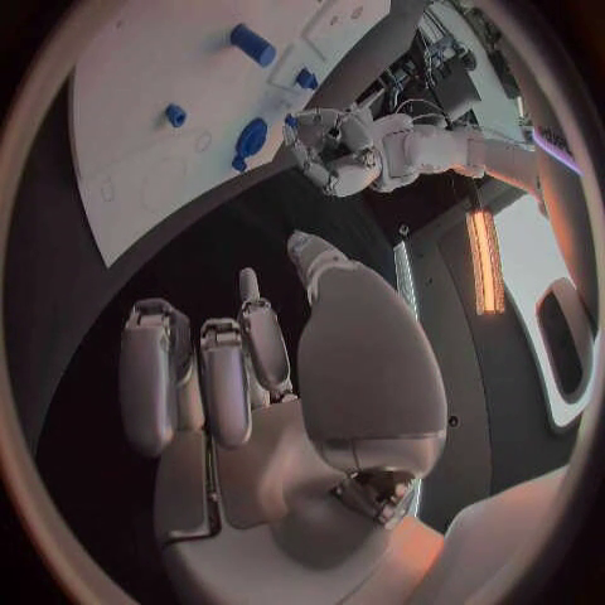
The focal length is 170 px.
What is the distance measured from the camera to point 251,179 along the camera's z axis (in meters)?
0.392

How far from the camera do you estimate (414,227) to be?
2.436 meters

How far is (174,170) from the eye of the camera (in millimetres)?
145

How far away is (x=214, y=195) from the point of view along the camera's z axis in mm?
302

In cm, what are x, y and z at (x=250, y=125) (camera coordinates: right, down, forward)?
(-7.2, -20.9, 19.5)

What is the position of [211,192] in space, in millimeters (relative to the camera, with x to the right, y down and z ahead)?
(-172, -171, 281)

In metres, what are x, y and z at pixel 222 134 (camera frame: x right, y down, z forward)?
(-0.101, -0.176, 0.169)

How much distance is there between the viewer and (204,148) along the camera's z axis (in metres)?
0.162

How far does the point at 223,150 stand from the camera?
199 mm

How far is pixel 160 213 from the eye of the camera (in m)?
0.173

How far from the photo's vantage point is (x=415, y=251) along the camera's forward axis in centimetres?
230.7

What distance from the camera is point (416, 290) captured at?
200.2cm

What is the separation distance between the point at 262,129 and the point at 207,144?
3.95 inches
